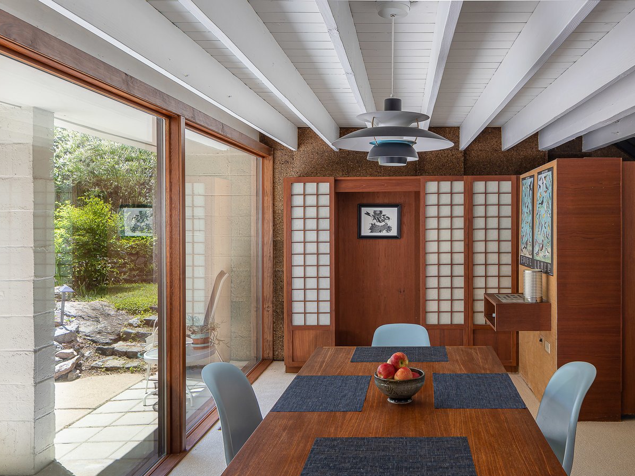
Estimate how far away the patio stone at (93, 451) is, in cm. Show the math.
Edges: (61, 457), (125, 442)
Real size ≈ 31.9 cm
Size in pixels = sqrt((125 - 61)^2 + (457 - 442)^2) = 66 px
Focal length ≈ 550 px
Distance from the camera = focal length * real size / size in pixels = 550 * 31.9 / 66 = 265.8 cm
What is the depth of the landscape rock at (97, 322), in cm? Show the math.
Edges: (65, 306), (124, 326)
Real size ≈ 30.4 cm
Size in pixels = sqrt((124 - 65)^2 + (326 - 306)^2) = 62 px
Distance from the camera = focal length * real size / size in pixels = 550 * 30.4 / 62 = 269.7 cm
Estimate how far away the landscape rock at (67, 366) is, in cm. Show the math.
Edges: (55, 381), (80, 356)
Real size ≈ 15.5 cm
Size in pixels = sqrt((80 - 55)^2 + (381 - 356)^2) = 35 px
Distance from the camera = focal length * real size / size in pixels = 550 * 15.5 / 35 = 243.6 cm
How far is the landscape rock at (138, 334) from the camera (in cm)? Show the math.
Edges: (120, 333), (152, 334)
Real size ≈ 17.4 cm
Size in pixels = sqrt((152 - 120)^2 + (334 - 333)^2) = 32 px
Distance from the camera = focal length * real size / size in pixels = 550 * 17.4 / 32 = 299.1 cm
